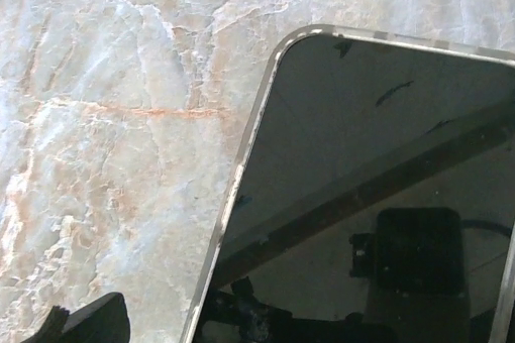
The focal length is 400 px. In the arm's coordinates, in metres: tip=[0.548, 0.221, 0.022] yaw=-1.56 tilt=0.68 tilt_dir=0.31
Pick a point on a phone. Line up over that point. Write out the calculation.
Phone: pixel (359, 274)
Spot straight below the gripper: (327, 307)
Offset right in the image ≈ 0.009 m
Offset up in the image ≈ 0.008 m
Image right, in the arm's axes = (cos(yaw), sin(yaw)) = (cos(-1.56), sin(-1.56)) = (0.011, -1.000)
Image up, in the arm's axes = (-sin(yaw), cos(yaw)) = (1.000, 0.011)
Move = offset right * image right + offset up * image up = 0.009 * (0.011, -1.000) + 0.008 * (1.000, 0.011) = (0.008, -0.009) m
Goal = tip + move = (0.548, 0.221) + (0.008, -0.009) = (0.556, 0.212) m
Distance to move = sqrt(0.008^2 + (-0.009)^2) = 0.012 m
Lined up before moving (within 0.02 m)? 0.012 < 0.02, so yes
